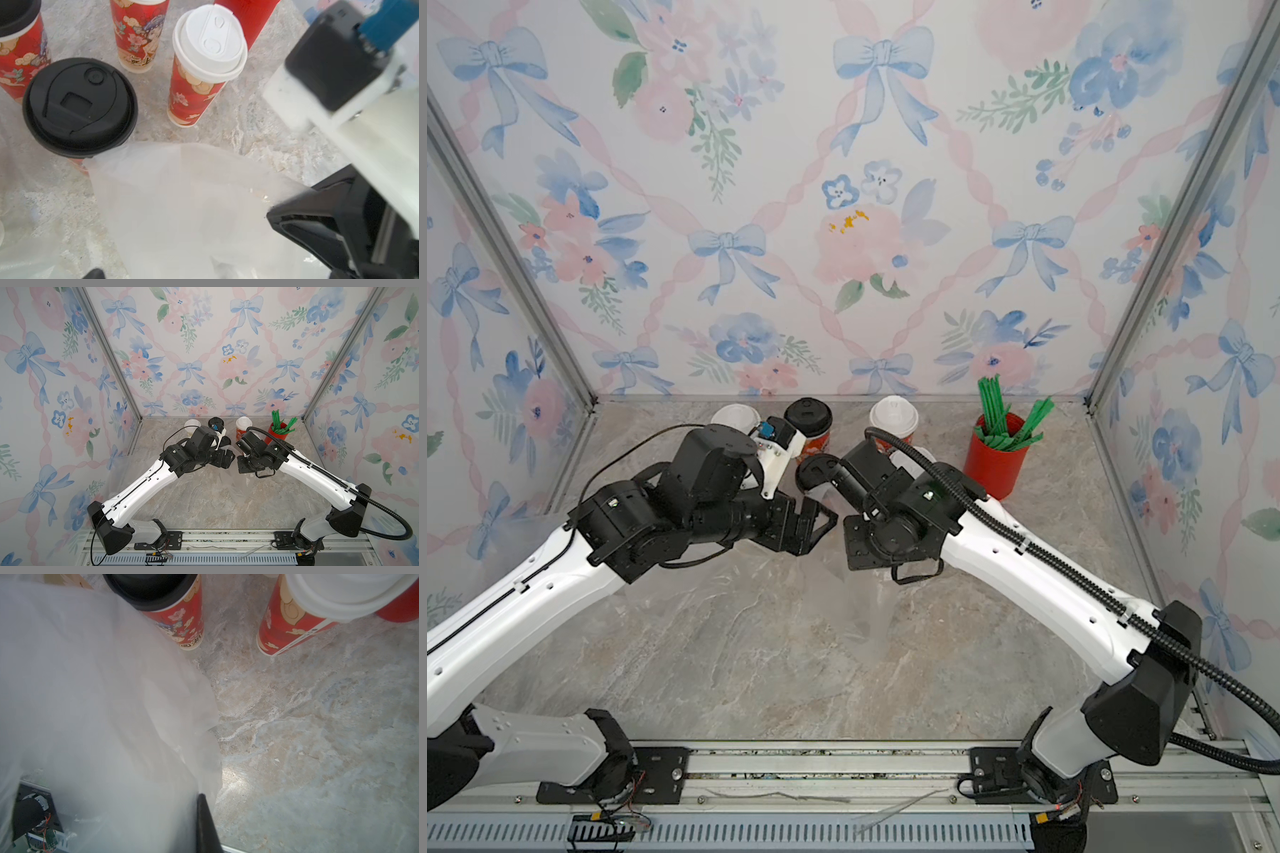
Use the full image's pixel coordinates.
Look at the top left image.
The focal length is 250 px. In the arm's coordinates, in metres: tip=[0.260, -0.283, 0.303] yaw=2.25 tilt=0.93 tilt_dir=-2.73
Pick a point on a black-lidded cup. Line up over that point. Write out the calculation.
Black-lidded cup: at (79, 105)
Where the gripper would land: (151, 262)
Offset right in the picture ~ -0.086 m
Offset up in the picture ~ 0.113 m
Picture right, in the arm's axes = (cos(yaw), sin(yaw)) = (cos(2.25), sin(2.25)) = (-0.628, 0.778)
Picture up, in the arm's axes = (-sin(yaw), cos(yaw)) = (-0.778, -0.628)
Move = offset right * picture right + offset up * picture up = -0.086 * (-0.628, 0.778) + 0.113 * (-0.778, -0.628) = (-0.034, -0.138) m
New position = tip + move = (0.260, -0.283) + (-0.034, -0.138) = (0.226, -0.421) m
Length of the move = sqrt((-0.034)**2 + (-0.138)**2) = 0.142 m
Already lined up (within 0.02 m)? 0.142 >= 0.02, so no
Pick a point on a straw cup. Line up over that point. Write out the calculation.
Straw cup: at (249, 3)
Where the gripper would land: (151, 262)
Offset right in the picture ~ 0.103 m
Offset up in the picture ~ 0.357 m
Picture right, in the arm's axes = (cos(yaw), sin(yaw)) = (cos(2.25), sin(2.25)) = (-0.628, 0.778)
Picture up, in the arm's axes = (-sin(yaw), cos(yaw)) = (-0.778, -0.628)
Move = offset right * picture right + offset up * picture up = 0.103 * (-0.628, 0.778) + 0.357 * (-0.778, -0.628) = (-0.342, -0.144) m
New position = tip + move = (0.260, -0.283) + (-0.342, -0.144) = (-0.082, -0.427) m
Length of the move = sqrt((-0.342)**2 + (-0.144)**2) = 0.371 m
Already lined up (within 0.02 m)? 0.371 >= 0.02, so no
